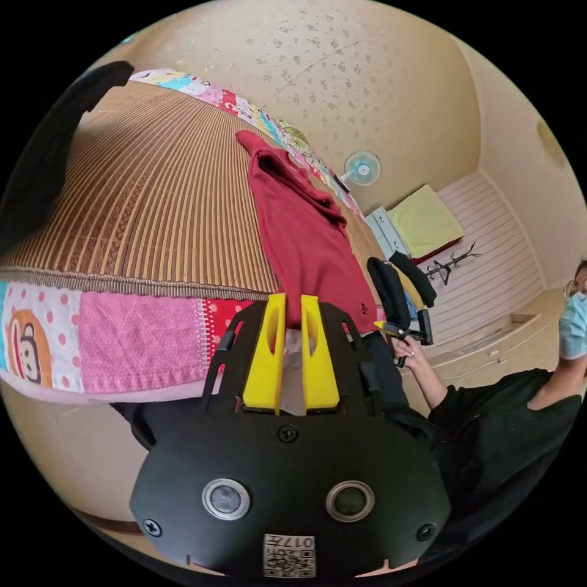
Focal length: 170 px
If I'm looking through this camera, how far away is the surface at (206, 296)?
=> About 17.5 cm
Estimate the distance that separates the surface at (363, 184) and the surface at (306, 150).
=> About 82.9 cm
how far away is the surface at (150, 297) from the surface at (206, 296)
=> About 6.0 cm
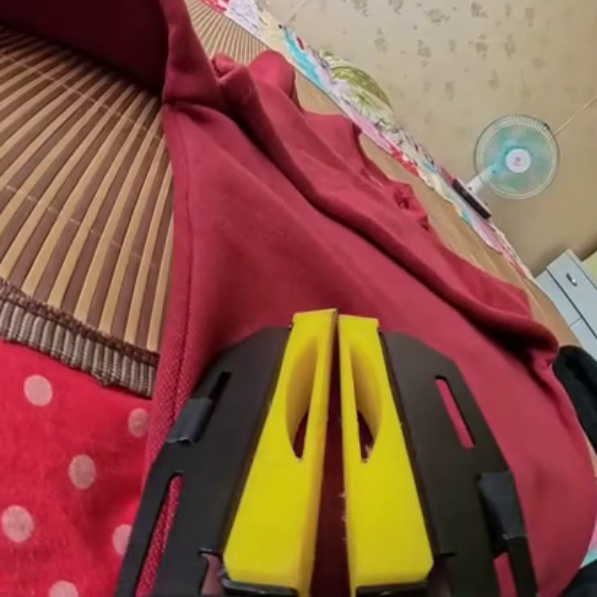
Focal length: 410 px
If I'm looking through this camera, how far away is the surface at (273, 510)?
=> About 6.9 cm
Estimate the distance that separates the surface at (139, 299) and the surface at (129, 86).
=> About 19.3 cm
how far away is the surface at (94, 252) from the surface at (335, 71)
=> About 157.5 cm
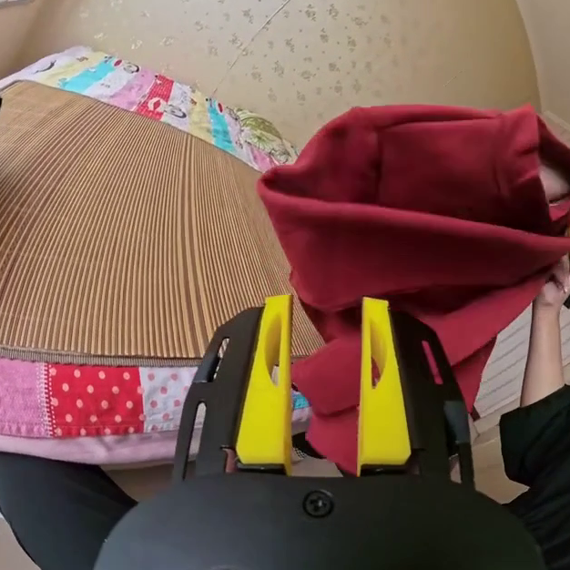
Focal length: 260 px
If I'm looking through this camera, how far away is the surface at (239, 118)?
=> About 147.8 cm
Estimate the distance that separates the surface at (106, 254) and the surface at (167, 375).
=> About 23.0 cm
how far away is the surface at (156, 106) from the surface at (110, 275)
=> About 97.1 cm
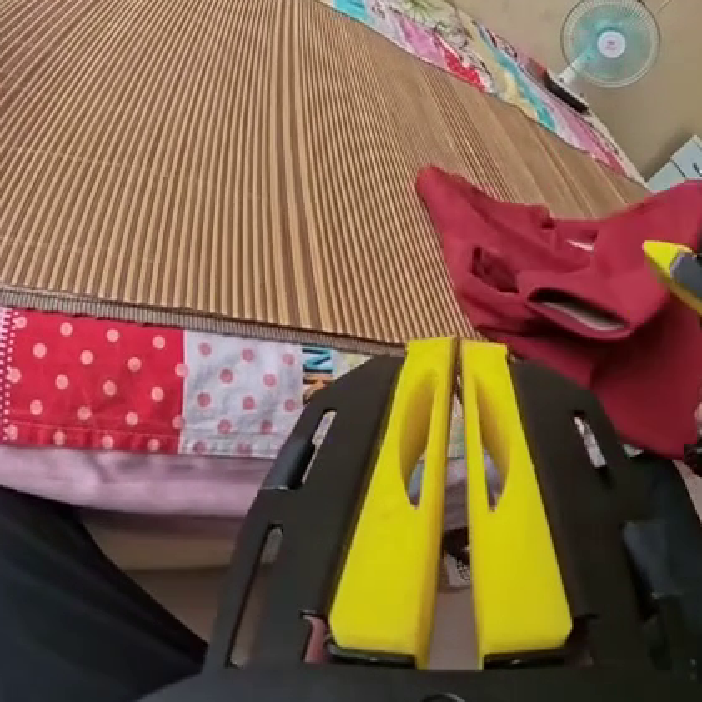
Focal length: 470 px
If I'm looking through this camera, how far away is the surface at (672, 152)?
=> About 225.4 cm
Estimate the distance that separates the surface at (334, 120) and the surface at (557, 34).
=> About 178.9 cm
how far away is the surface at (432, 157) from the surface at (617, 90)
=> About 197.4 cm
